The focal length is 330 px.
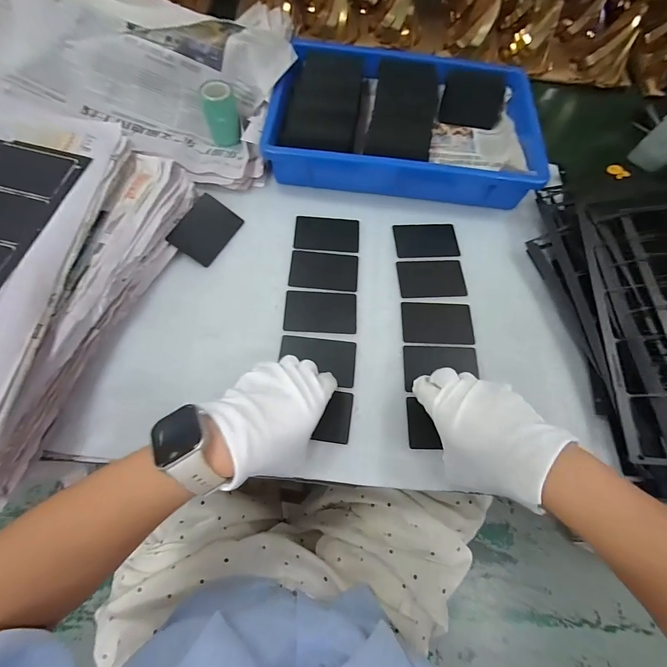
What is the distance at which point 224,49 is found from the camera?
17.24 inches

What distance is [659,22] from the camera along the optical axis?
61.6 cm

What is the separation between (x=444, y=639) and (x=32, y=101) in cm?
135.4

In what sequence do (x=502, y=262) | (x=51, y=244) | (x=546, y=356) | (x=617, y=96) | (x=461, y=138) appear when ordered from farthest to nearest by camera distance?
(x=617, y=96) > (x=461, y=138) > (x=502, y=262) > (x=546, y=356) > (x=51, y=244)

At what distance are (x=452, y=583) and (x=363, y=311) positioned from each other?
333 millimetres

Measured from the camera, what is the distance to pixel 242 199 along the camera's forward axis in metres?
0.449

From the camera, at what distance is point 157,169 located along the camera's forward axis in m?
0.393

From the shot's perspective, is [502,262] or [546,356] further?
[502,262]

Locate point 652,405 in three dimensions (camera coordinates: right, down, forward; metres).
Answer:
(0.307, 0.069, 0.319)

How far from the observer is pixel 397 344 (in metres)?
0.385

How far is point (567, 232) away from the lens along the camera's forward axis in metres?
0.411

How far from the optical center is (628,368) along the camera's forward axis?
0.339 metres

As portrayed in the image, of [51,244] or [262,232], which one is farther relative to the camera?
[262,232]

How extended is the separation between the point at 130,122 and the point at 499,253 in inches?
20.43

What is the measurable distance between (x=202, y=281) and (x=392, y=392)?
0.847ft

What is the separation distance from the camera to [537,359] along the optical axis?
373 mm

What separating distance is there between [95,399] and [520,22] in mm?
885

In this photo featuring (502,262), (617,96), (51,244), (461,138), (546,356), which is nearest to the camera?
(51,244)

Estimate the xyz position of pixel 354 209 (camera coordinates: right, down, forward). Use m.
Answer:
(0.030, -0.169, 0.458)

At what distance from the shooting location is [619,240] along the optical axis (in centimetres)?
38.5

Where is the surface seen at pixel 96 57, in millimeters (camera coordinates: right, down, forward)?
(-302, -352, 431)

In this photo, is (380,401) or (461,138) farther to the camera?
(461,138)

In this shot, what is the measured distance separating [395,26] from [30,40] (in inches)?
21.76
